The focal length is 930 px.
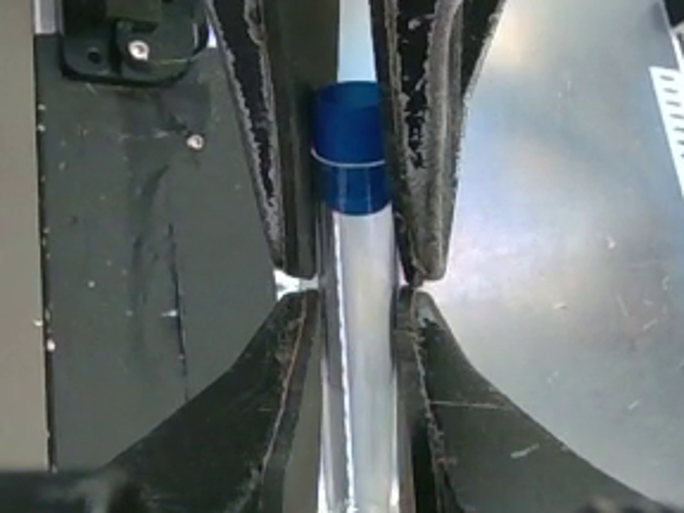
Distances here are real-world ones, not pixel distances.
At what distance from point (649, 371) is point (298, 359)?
541mm

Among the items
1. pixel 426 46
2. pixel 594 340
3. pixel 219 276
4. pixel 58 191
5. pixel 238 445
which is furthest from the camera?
pixel 594 340

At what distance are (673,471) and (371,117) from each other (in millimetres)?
529

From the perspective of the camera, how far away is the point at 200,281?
0.451 m

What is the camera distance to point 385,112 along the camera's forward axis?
0.119m

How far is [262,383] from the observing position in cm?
10.3

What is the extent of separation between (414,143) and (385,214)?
18mm

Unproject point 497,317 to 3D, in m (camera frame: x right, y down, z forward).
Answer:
(0.092, 0.035, 0.551)

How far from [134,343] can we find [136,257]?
41mm

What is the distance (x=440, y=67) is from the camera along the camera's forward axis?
113 millimetres

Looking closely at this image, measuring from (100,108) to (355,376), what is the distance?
1.115 feet

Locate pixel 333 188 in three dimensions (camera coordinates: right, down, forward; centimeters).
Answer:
(-0.1, -1.0, 13.2)

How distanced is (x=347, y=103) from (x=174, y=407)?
1.054 ft

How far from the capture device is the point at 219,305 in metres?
0.453

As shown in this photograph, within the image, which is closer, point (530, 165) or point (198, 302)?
point (198, 302)

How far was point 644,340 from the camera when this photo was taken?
0.615m

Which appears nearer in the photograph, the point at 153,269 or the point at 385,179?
the point at 385,179

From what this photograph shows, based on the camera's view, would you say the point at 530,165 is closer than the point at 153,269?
No

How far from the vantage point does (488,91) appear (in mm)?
606

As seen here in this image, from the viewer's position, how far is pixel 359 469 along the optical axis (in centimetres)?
15.5

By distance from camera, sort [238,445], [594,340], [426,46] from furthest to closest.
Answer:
[594,340]
[426,46]
[238,445]

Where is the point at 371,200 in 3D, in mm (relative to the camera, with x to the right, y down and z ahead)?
(4, -8, 133)

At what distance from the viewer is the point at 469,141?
1.910 feet
